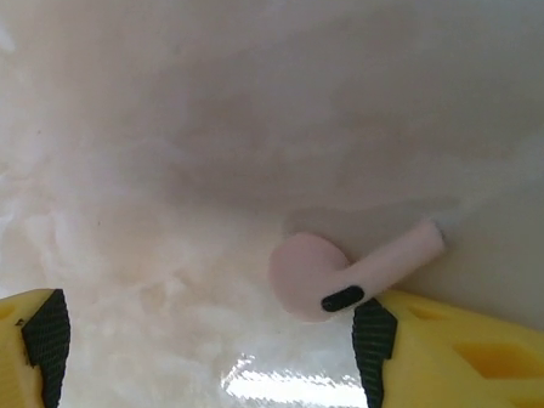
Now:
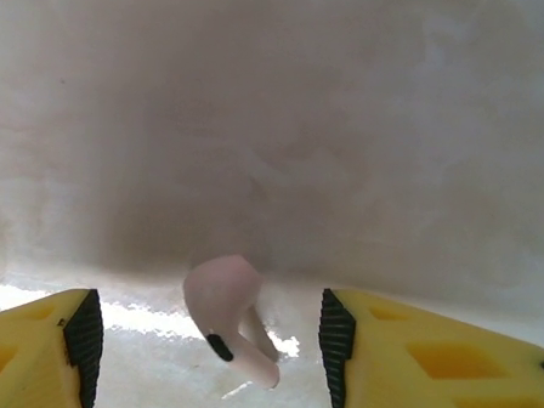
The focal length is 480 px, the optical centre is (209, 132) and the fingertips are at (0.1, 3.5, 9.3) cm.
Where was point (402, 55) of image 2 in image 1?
[247, 9]
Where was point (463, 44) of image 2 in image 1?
out of view
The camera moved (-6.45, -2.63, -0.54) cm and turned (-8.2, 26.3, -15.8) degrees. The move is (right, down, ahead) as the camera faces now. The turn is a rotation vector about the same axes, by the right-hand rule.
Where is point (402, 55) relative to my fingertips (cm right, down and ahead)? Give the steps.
In image 1: (247, 9)
Lens distortion: small
With the camera's turn undone = (247, 9) rotated by (8.2, -26.3, 15.8) degrees = (64, -93)
Disparity in x = 64 - 402 = -338 px
Pixels from centre = 64 - 209 = -145 px
Depth = (focal length * move right - pixels from centre * move ahead) / disparity = (480 * (-6.45) - (-145) * (-0.54)) / (-338) = (-3096 - 78.3) / (-338) = -3174.3 / (-338) = 9.4 cm
Right of the camera = (x - centre x) * depth / focal length = (402 - 209) * 9.4 / 480 = 3.8 cm
Down from the camera = (y - centre y) * depth / focal length = (55 - 132) * 9.4 / 480 = -1.5 cm
From the fingertips = (right, down, depth) - fingertips = (3.8, -1.5, 9.4) - (0.1, 3.5, 9.3) = (3.7, -5.0, 0.1) cm
Between the fingers? no
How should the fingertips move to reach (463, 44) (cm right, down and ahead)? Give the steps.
In image 1: out of view, so can't triangulate
Estimated depth: about 9.2 cm
Right of the camera = (x - centre x) * depth / focal length = (463 - 209) * 9.2 / 480 = 4.9 cm
Down from the camera = (y - centre y) * depth / focal length = (44 - 132) * 9.2 / 480 = -1.7 cm
From the fingertips = (right, down, depth) - fingertips = (4.9, -1.7, 9.2) - (0.1, 3.5, 9.3) = (4.8, -5.2, -0.1) cm
Between the fingers? no
